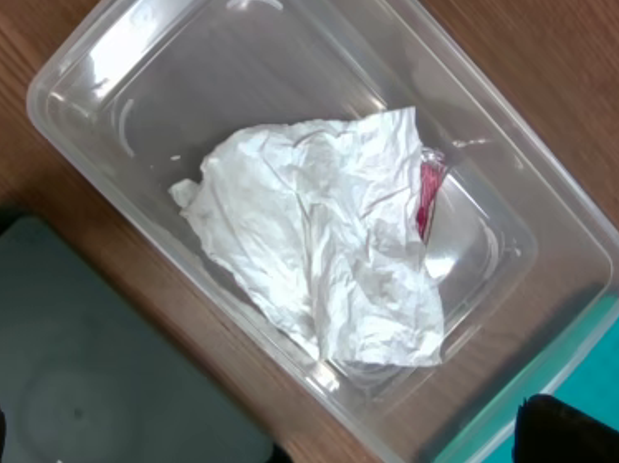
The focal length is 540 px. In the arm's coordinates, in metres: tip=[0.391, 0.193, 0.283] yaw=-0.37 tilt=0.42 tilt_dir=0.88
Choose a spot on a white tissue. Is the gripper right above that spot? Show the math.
White tissue: at (305, 197)
Where the gripper would land: (204, 254)
Gap right in the image ≈ 0.062 m
Gap up in the image ≈ 0.039 m
Image right, in the arm's axes = (cos(yaw), sin(yaw)) = (cos(-0.37), sin(-0.37)) = (0.932, -0.362)
Image up, in the arm's axes = (-sin(yaw), cos(yaw)) = (0.362, 0.932)
Move = gap right · image right + gap up · image up = 0.062 · (0.932, -0.362) + 0.039 · (0.362, 0.932) = (0.072, 0.014) m
Goal = tip + move = (0.391, 0.193) + (0.072, 0.014) = (0.463, 0.207) m
Length of the move = √(0.072² + 0.014²) = 0.073 m
Lined up (within 0.02 m)? 0.073 ≥ 0.02, so no
